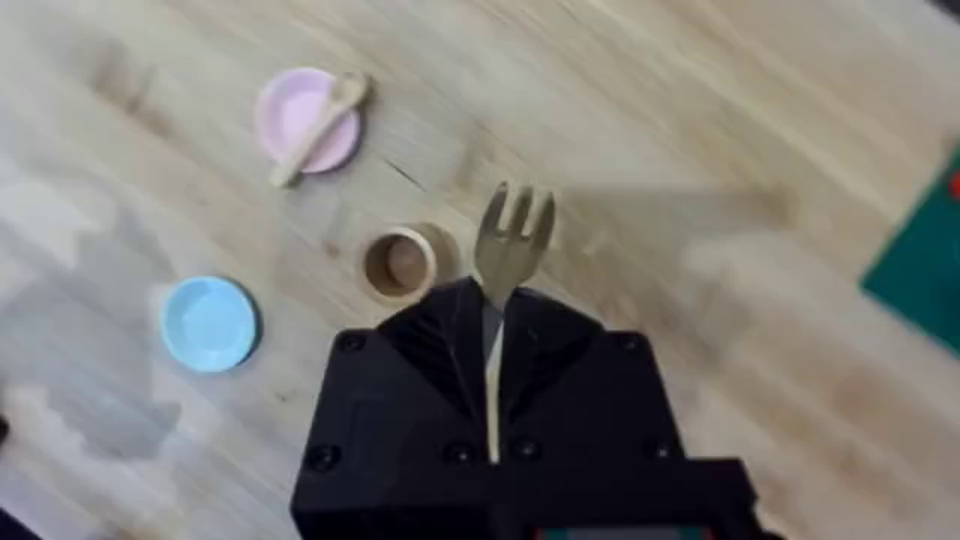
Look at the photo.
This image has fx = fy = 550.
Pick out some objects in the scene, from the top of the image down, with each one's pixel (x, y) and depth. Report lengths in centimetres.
1. wooden spoon: [348, 89]; 41.1 cm
2. pink plate: [293, 99]; 42.7 cm
3. wooden cup: [401, 263]; 41.5 cm
4. green board: [917, 275]; 40.4 cm
5. blue plate: [209, 323]; 44.8 cm

